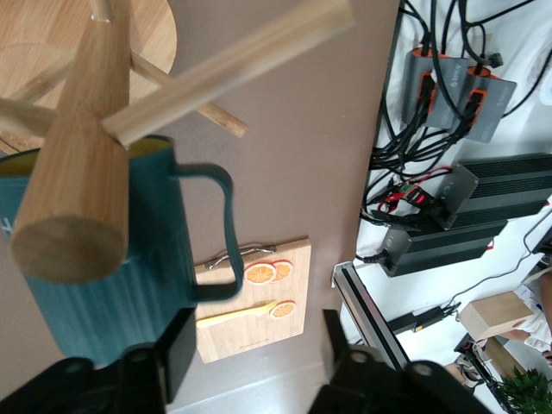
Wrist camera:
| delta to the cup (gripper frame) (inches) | left 3; up 1; back 1 |
